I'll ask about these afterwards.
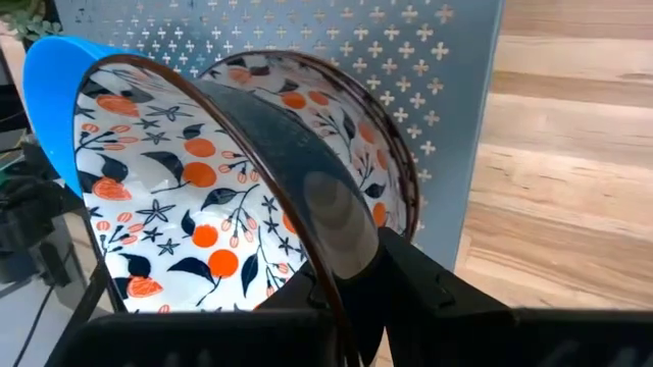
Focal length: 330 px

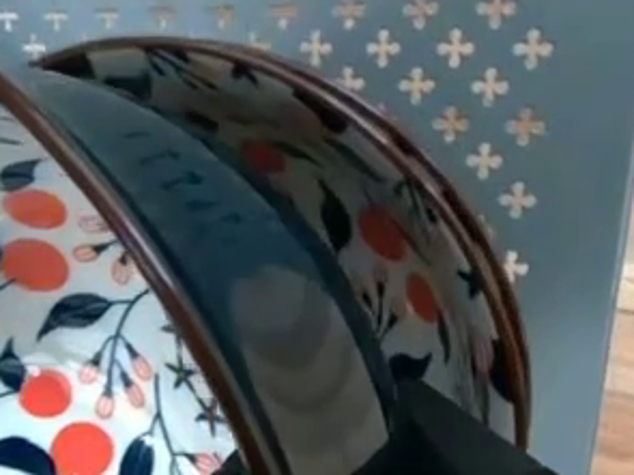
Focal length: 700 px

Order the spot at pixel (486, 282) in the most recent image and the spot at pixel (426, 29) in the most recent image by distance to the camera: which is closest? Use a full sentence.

Of the spot at pixel (486, 282) in the most recent image and the spot at pixel (426, 29) in the most recent image, nearest the camera position is the spot at pixel (486, 282) in the most recent image.

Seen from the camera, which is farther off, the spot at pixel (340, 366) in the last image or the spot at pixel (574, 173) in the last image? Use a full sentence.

In terms of distance to the camera, between the spot at pixel (340, 366) in the last image and the spot at pixel (574, 173) in the last image the larger belongs to the spot at pixel (574, 173) in the last image.

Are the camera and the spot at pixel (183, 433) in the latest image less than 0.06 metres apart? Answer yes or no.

no

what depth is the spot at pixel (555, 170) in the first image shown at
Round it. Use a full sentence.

Looking through the camera, the spot at pixel (555, 170) in the first image shown is about 0.27 metres away.

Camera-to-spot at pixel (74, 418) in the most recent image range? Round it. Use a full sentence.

The estimated depth of the spot at pixel (74, 418) in the most recent image from the camera is 0.15 metres.

